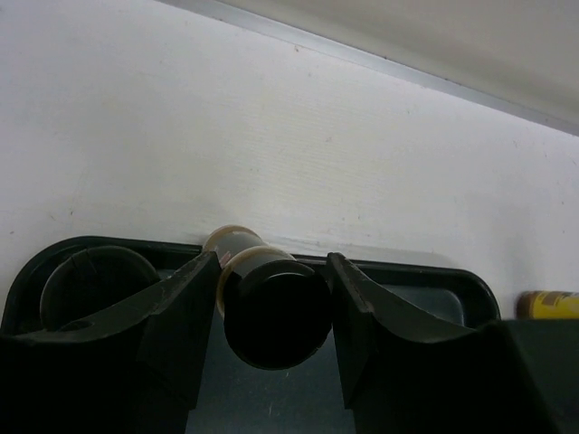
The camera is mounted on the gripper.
How much further from the lens than the spot at (251,193) is the spot at (480,60)?
Approximately 7.1 centimetres
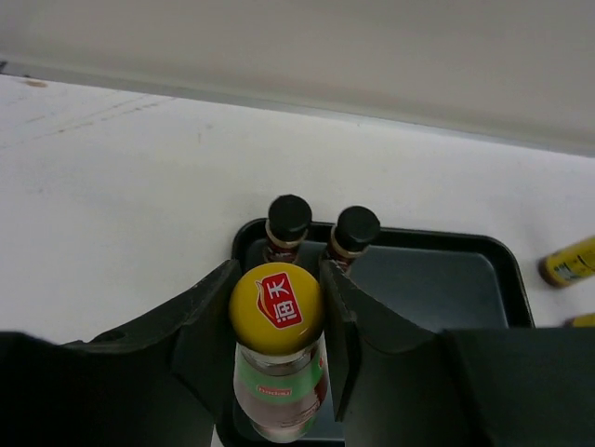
How much further from the lens than the spot at (333,252) is the spot at (320,113)?
Approximately 16.4 centimetres
